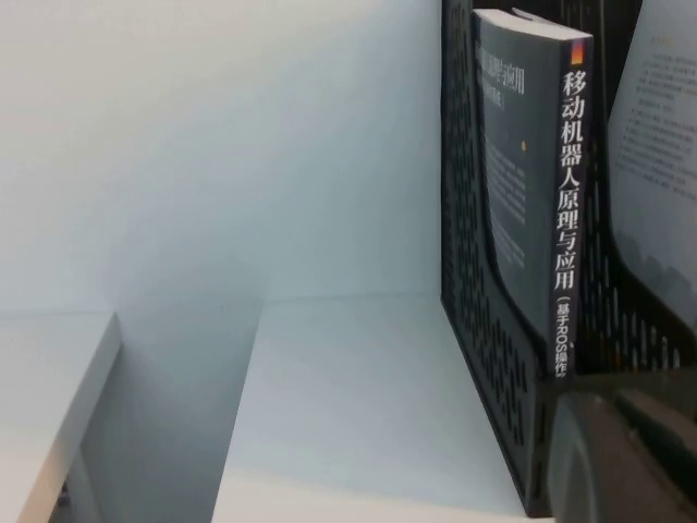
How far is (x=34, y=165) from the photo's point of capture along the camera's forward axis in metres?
0.56

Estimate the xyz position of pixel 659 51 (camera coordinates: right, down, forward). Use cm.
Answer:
(20.4, -14.0, 43.4)

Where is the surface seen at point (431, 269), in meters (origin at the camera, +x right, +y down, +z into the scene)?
(0.077, 0.005, 0.612)

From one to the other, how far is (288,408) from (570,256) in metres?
0.24

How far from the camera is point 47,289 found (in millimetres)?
609

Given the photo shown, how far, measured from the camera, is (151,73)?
0.53m

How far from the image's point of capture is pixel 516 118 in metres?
0.35

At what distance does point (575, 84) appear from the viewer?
28.7cm

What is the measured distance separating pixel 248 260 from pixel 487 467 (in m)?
0.29

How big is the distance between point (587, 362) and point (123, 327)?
41.7 centimetres

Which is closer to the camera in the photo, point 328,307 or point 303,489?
point 303,489

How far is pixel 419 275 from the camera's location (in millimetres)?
615

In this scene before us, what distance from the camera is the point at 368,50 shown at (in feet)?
1.70

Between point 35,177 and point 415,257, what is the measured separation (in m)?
0.34

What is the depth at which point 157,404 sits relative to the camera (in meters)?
0.66

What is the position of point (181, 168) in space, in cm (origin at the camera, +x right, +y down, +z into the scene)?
(-14.5, -8.2, 56.2)

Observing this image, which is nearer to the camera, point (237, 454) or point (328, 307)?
point (237, 454)

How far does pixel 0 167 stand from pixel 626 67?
50.6cm

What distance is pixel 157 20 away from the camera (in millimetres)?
509

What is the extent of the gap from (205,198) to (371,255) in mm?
159

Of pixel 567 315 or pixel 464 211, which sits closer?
pixel 567 315
